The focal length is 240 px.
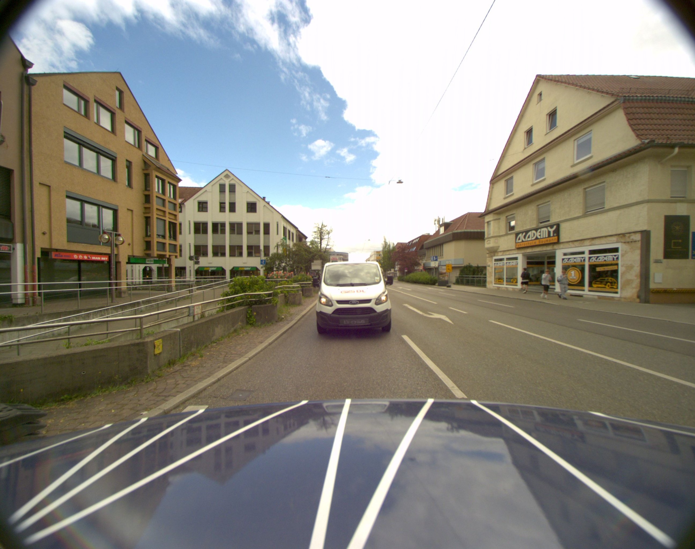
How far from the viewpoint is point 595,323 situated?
795cm

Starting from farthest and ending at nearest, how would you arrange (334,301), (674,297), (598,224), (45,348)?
(598,224)
(674,297)
(45,348)
(334,301)

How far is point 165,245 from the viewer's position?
19717 mm

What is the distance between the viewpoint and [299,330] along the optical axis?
25.1 ft

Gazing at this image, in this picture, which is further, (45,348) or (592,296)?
(592,296)

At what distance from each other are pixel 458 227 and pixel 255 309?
38.1 metres

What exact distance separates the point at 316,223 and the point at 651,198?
5324 centimetres

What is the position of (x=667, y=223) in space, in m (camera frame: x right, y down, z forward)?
(14.49, -2.41, 11.09)

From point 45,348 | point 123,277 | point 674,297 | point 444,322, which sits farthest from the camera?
point 123,277

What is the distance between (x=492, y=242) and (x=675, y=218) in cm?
1129

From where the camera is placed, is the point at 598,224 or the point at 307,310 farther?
the point at 598,224

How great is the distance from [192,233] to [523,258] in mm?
40410

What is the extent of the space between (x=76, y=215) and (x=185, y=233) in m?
20.6

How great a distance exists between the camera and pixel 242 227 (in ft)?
119

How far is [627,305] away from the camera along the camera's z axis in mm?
11617

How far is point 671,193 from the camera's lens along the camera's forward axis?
36.9 ft

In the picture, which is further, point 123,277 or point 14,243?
point 123,277

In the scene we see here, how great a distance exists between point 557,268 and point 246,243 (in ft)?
117

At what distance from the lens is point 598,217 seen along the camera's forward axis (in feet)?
43.6

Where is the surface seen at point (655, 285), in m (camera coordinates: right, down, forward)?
(14.04, 0.39, 11.18)

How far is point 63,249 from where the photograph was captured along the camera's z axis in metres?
13.2

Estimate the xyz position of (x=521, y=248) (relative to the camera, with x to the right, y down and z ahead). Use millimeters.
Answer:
(13390, -2260, 18938)

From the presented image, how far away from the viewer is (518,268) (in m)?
19.3
